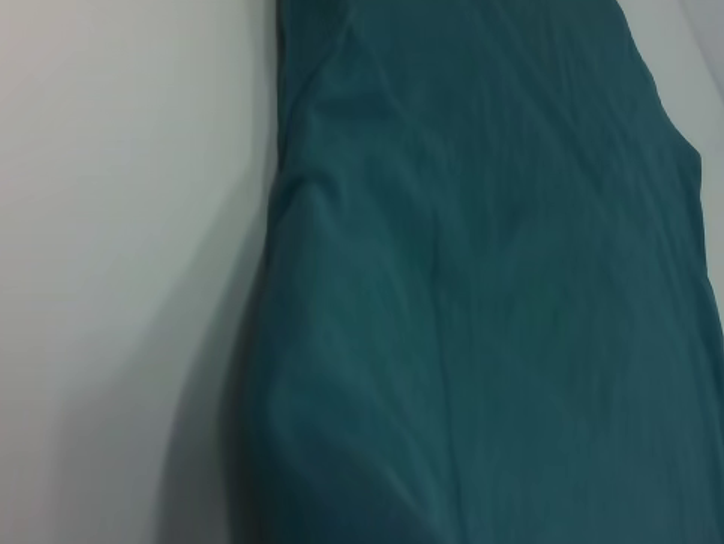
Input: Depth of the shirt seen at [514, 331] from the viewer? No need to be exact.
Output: 37 centimeters.
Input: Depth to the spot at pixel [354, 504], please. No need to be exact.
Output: 21 centimeters.
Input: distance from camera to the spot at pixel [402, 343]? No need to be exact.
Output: 27 centimeters.
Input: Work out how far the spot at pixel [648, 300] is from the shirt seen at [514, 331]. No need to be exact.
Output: 24 centimeters.
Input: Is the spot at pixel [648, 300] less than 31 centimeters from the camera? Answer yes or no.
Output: No.
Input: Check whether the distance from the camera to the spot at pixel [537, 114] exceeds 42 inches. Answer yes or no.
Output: No.
